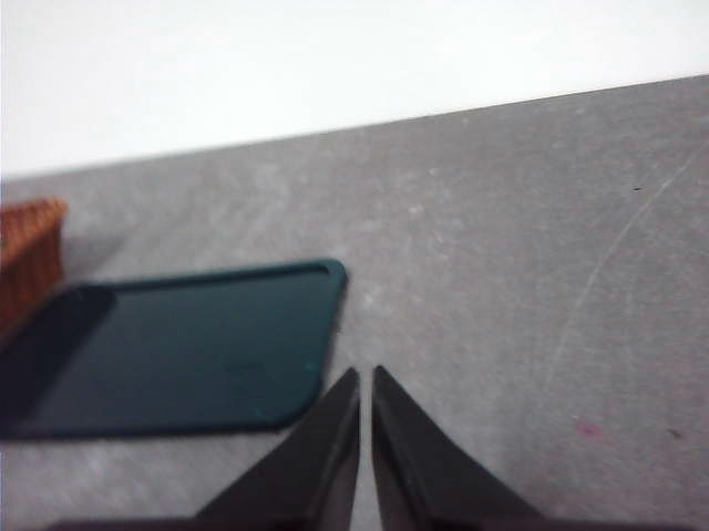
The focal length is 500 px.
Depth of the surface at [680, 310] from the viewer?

29.3cm.

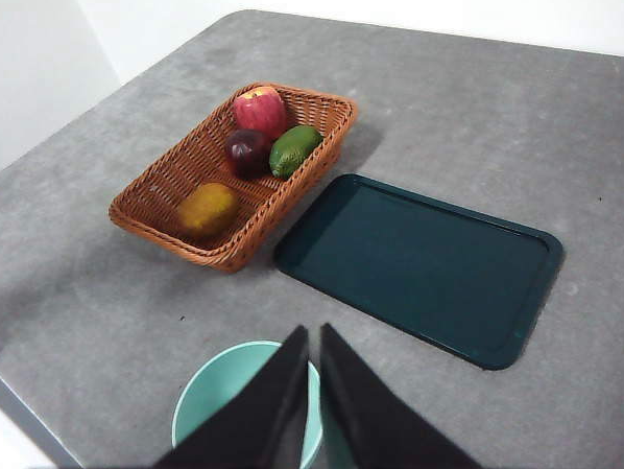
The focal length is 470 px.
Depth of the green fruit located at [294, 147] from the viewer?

56.1cm.

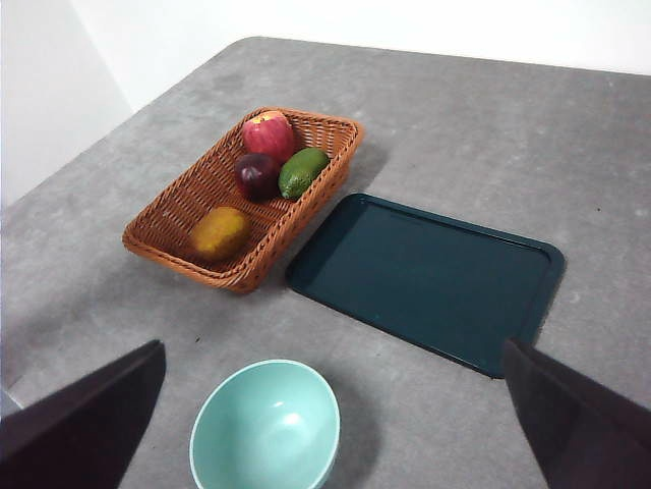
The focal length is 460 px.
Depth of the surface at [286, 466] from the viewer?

38.6cm.

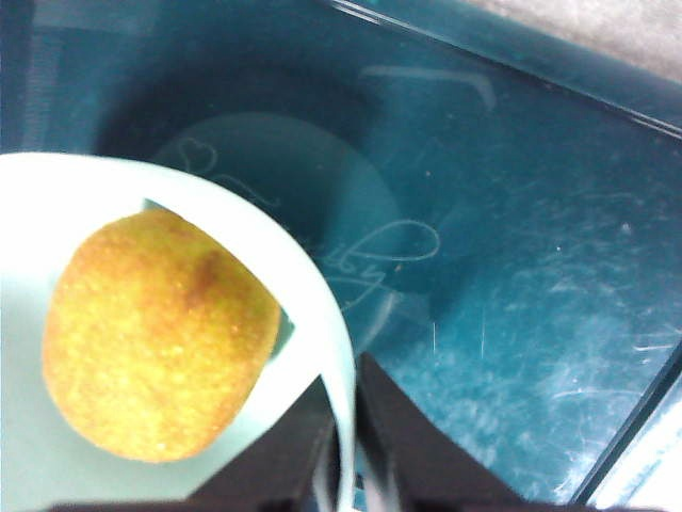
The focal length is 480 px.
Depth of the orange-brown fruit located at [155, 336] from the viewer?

10.8cm.

